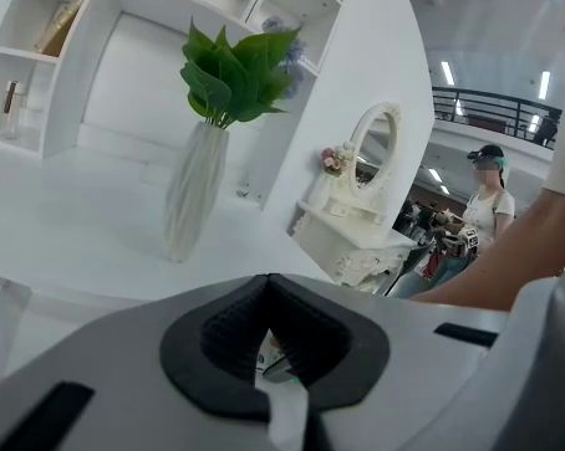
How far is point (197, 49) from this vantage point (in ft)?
0.395

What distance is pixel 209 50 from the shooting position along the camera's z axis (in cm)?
11.9

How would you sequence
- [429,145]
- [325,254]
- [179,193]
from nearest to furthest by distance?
[179,193], [325,254], [429,145]

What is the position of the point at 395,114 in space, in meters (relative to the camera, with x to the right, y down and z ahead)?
(0.847, -0.763, 1.119)

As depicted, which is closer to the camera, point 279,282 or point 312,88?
point 279,282

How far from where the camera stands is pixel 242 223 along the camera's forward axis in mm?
498

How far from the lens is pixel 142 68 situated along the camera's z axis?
374 mm

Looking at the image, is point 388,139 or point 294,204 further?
point 388,139

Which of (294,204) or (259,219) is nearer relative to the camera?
(259,219)

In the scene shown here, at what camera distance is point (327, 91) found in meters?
0.783

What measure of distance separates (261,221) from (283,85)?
16.20 inches

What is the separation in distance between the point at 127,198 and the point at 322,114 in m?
0.912

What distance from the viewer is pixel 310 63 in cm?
45.4

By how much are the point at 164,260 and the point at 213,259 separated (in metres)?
0.084

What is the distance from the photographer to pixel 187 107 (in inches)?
20.64

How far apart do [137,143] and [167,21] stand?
429mm

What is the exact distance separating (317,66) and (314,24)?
0.266 meters

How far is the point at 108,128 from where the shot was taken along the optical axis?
1.367 feet

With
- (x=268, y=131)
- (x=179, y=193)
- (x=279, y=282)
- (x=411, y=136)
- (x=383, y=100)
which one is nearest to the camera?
(x=279, y=282)

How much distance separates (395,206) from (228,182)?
1.823m

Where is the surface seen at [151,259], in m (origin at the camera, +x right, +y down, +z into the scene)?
(-0.194, 0.058, 0.246)

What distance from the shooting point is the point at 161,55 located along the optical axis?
379 mm

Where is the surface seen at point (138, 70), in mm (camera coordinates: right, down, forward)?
(-467, -490, 370)
